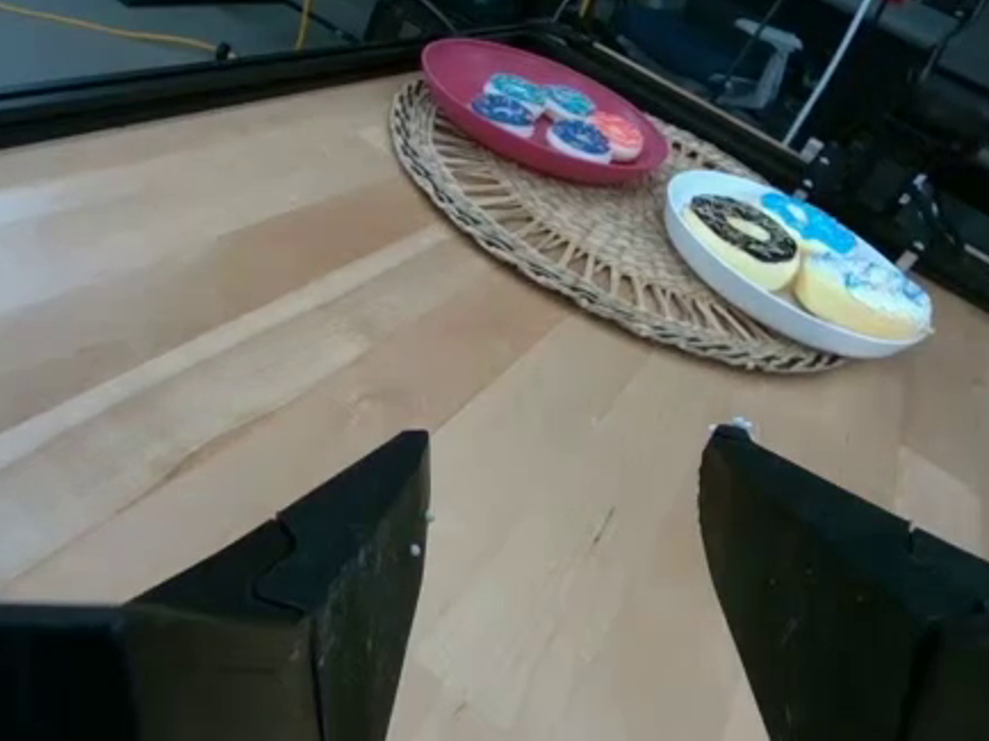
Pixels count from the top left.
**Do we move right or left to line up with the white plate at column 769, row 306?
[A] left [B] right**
B

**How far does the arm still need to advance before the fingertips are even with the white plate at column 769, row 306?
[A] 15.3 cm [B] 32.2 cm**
B

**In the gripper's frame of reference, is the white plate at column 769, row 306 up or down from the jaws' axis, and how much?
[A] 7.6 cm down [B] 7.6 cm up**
A

